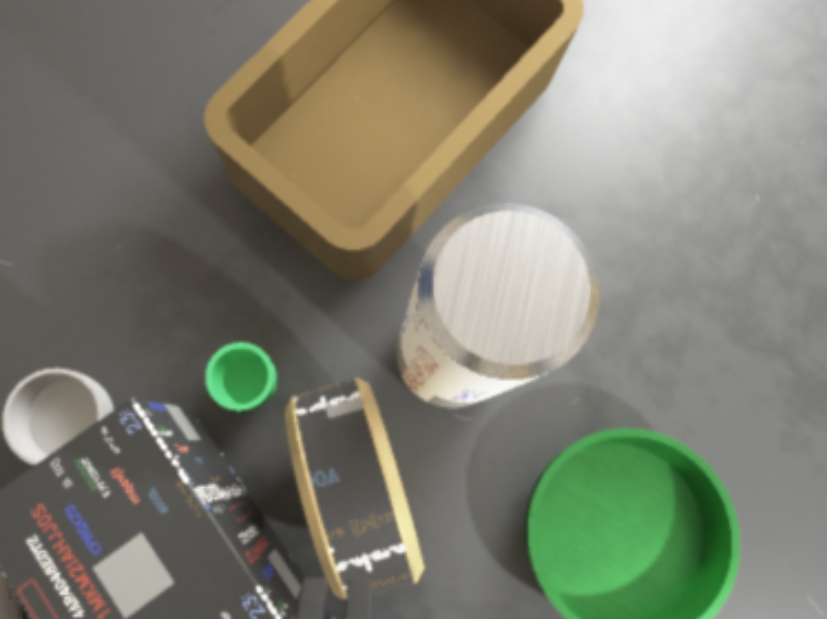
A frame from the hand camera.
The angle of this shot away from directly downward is 13°.
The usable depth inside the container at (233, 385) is 0.020 m.
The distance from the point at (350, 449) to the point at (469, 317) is 0.072 m.
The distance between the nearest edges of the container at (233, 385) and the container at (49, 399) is 0.048 m.
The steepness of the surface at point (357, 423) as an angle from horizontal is 33°.
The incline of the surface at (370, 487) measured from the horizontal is 0°.
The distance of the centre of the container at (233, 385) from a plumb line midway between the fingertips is 0.091 m.
